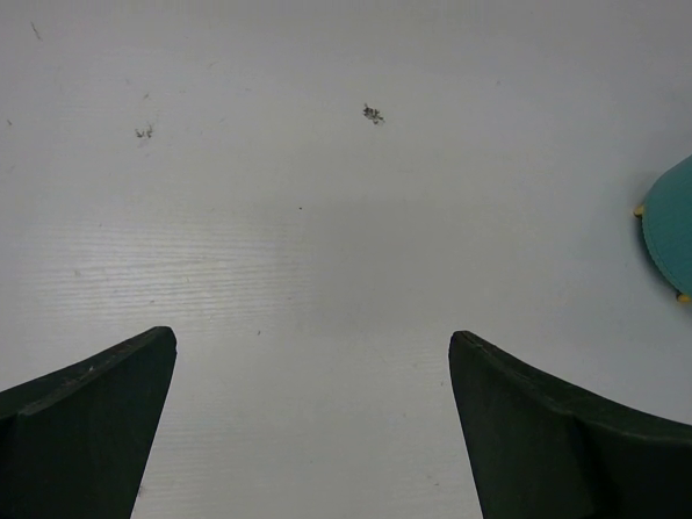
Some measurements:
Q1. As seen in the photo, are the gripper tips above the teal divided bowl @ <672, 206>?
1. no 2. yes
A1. 1.

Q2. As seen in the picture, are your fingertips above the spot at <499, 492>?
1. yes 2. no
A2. 1.

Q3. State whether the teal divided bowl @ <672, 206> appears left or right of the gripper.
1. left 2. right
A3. 2.

